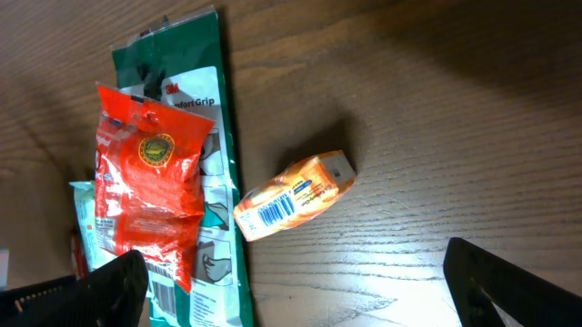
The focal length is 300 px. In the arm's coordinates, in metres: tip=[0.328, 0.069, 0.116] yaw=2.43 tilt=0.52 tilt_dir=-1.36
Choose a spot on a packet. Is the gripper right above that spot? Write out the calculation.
Packet: at (282, 204)
Going straight down, the gripper lands at: (363, 191)
Offset right in the picture ≈ -0.038 m
Offset up in the picture ≈ -0.001 m
Picture right, in the arm's axes = (cos(yaw), sin(yaw)) = (cos(2.43), sin(2.43)) = (-0.757, 0.653)
Picture up, in the arm's axes = (-sin(yaw), cos(yaw)) = (-0.653, -0.757)
Move = offset right * picture right + offset up * picture up = -0.038 * (-0.757, 0.653) + (-0.001) * (-0.653, -0.757) = (0.029, -0.024) m
New position = tip + move = (0.328, 0.069) + (0.029, -0.024) = (0.357, 0.045) m
Length of the move = sqrt(0.029^2 + (-0.024)^2) = 0.038 m
Lined up (within 0.02 m)? 0.038 >= 0.02, so no
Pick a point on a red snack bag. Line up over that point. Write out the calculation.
Red snack bag: at (152, 134)
Going straight down, the gripper lands at: (363, 191)
Offset right in the picture ≈ -0.151 m
Offset up in the picture ≈ 0.039 m
Picture right, in the arm's axes = (cos(yaw), sin(yaw)) = (cos(2.43), sin(2.43)) = (-0.757, 0.653)
Picture up, in the arm's axes = (-sin(yaw), cos(yaw)) = (-0.653, -0.757)
Move = offset right * picture right + offset up * picture up = -0.151 * (-0.757, 0.653) + 0.039 * (-0.653, -0.757) = (0.089, -0.128) m
New position = tip + move = (0.328, 0.069) + (0.089, -0.128) = (0.417, -0.059) m
Length of the move = sqrt(0.089^2 + (-0.128)^2) = 0.156 m
Lined up already (within 0.02 m)? 0.156 >= 0.02, so no
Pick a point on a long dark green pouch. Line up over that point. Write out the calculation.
Long dark green pouch: at (168, 60)
Going straight down, the gripper lands at: (363, 191)
Offset right in the picture ≈ -0.168 m
Offset up in the picture ≈ 0.102 m
Picture right, in the arm's axes = (cos(yaw), sin(yaw)) = (cos(2.43), sin(2.43)) = (-0.757, 0.653)
Picture up, in the arm's axes = (-sin(yaw), cos(yaw)) = (-0.653, -0.757)
Move = offset right * picture right + offset up * picture up = -0.168 * (-0.757, 0.653) + 0.102 * (-0.653, -0.757) = (0.061, -0.187) m
New position = tip + move = (0.328, 0.069) + (0.061, -0.187) = (0.389, -0.118) m
Length of the move = sqrt(0.061^2 + (-0.187)^2) = 0.197 m
Lined up already (within 0.02 m)? 0.197 >= 0.02, so no
